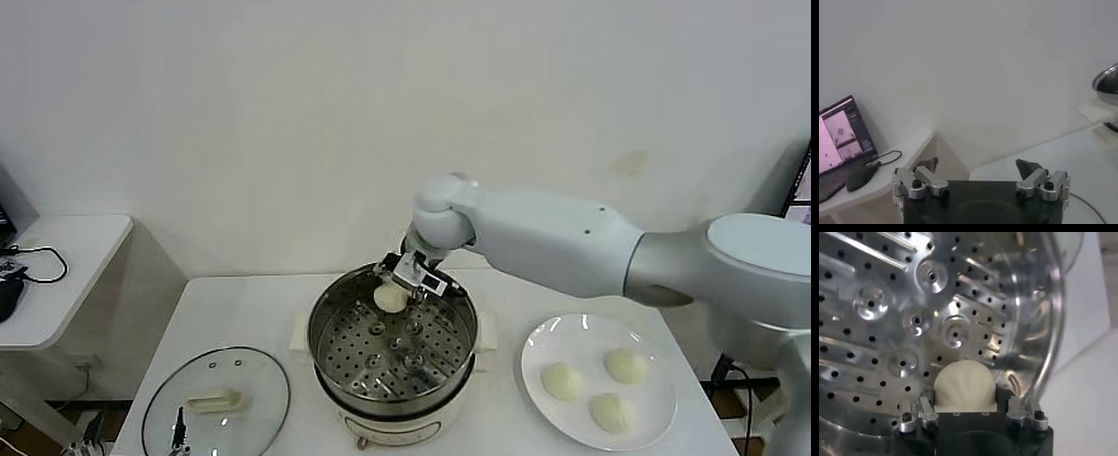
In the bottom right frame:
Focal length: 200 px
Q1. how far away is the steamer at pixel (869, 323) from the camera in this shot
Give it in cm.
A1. 20.1 cm

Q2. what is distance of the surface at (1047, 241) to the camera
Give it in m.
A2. 0.203 m

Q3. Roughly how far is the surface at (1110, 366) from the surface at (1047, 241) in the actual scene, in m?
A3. 0.457 m

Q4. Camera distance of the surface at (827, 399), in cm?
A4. 19.1 cm

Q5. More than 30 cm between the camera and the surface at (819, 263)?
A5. No

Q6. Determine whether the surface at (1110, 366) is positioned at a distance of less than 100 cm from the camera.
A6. Yes

